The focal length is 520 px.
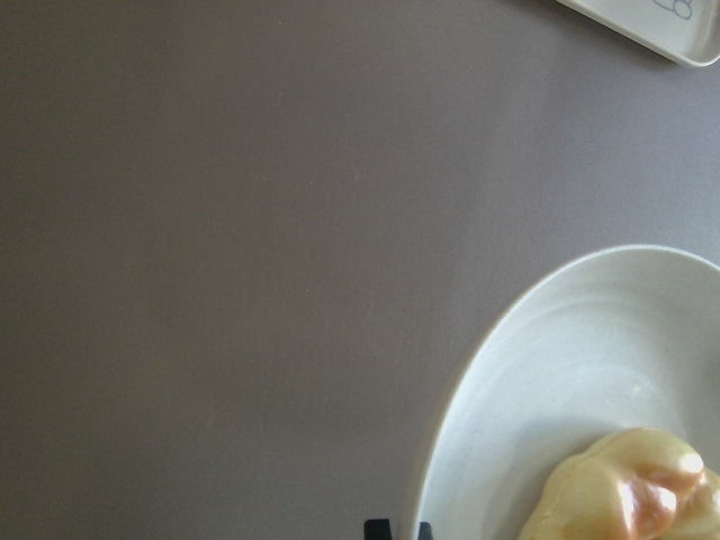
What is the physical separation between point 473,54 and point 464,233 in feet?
0.353

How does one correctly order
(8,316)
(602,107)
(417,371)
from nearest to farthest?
(8,316)
(417,371)
(602,107)

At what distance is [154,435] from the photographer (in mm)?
268

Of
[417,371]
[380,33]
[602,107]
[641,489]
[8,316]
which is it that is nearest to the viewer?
[641,489]

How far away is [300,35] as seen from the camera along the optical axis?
0.280 meters

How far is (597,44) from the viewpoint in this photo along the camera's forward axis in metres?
0.345

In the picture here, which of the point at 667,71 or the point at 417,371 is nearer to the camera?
the point at 417,371

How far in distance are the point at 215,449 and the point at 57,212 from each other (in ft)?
0.469

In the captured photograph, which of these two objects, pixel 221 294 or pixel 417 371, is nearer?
pixel 221 294

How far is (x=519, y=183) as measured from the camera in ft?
1.091

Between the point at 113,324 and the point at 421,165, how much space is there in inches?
7.40

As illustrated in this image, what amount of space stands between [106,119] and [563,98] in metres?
0.271

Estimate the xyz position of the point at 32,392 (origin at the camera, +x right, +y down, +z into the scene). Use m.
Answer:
(-0.156, 0.057, 0.248)

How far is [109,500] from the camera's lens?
26.2 centimetres

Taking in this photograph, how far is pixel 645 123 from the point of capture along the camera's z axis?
14.32 inches

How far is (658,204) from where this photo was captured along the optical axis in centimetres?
37.4

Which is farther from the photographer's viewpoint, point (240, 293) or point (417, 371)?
point (417, 371)

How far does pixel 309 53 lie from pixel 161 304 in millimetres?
154

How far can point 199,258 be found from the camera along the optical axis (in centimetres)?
27.0

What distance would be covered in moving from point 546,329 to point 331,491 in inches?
6.83

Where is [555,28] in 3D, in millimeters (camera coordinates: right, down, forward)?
(124, -156, 333)

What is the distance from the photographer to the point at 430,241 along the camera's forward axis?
1.031 feet

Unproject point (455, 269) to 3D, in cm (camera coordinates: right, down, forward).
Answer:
(5.8, -0.2, 32.1)
